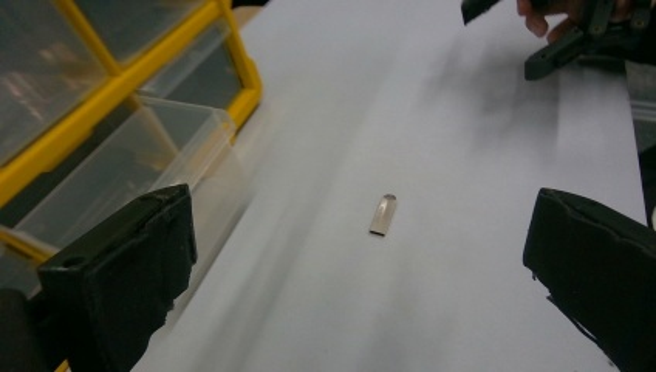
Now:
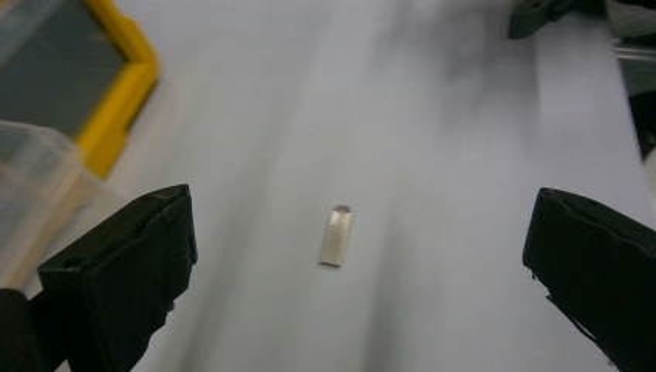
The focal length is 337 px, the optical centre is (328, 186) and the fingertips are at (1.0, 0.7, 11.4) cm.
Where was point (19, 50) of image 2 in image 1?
[190, 73]
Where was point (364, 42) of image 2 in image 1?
[417, 85]
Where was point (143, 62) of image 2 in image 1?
[253, 89]
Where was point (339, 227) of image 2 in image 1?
[386, 209]
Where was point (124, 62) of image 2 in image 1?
[241, 88]
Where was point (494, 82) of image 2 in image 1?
[520, 116]
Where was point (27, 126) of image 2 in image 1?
[208, 108]
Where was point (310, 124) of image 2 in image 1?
[370, 139]
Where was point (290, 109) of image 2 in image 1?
[355, 127]
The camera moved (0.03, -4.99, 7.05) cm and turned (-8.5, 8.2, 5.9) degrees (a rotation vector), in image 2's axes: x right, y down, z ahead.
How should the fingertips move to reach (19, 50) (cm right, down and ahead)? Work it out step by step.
Same point in image 1: (190, 73)
Lens distortion: small
With the camera's turn undone = (190, 73) rotated by (8.5, -8.2, -5.9) degrees = (103, 22)
Shift in x = 103 - 19 = 84 px
Pixels from centre = 103 - 328 = -225 px
Depth = (focal length × move right - pixels from centre × move ahead) / shift = (337 × 0.03 - (-225) × 7.05) / 84 = (10.11 - (-1586.25)) / 84 = 1596.36 / 84 = 19.0 cm
Right of the camera ≈ -17.6 cm
Down from the camera ≈ -7.7 cm
From the fingertips = (right, down, depth) - fingertips = (-17.6, -7.7, 19.0) - (1.0, 0.7, 11.4) = (-18.6, -8.4, 7.6) cm
Between the fingers? no
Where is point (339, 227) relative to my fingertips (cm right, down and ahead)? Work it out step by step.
Same point in image 1: (386, 209)
Lens distortion: small
With the camera's turn undone = (386, 209) rotated by (8.5, -8.2, -5.9) degrees = (337, 155)
Shift in y = 155 - 227 = -72 px
Pixels from centre = 155 - 186 = -31 px
Depth = (focal length × move down - pixels from centre × move ahead) / shift = (337 × (-4.99) - (-31) × 7.05) / (-72) = (-1681.63 - (-218.55)) / (-72) = -1463.08 / (-72) = 20.3 cm
Right of the camera = (x - centre x) × depth / focal length = (339 - 328) × 20.3 / 337 = 0.7 cm
Down from the camera = (y - centre y) × depth / focal length = (227 - 186) × 20.3 / 337 = 2.5 cm
From the fingertips = (right, down, depth) - fingertips = (0.7, 2.5, 20.3) - (1.0, 0.7, 11.4) = (-0.3, 1.8, 8.9) cm
Between the fingers? no
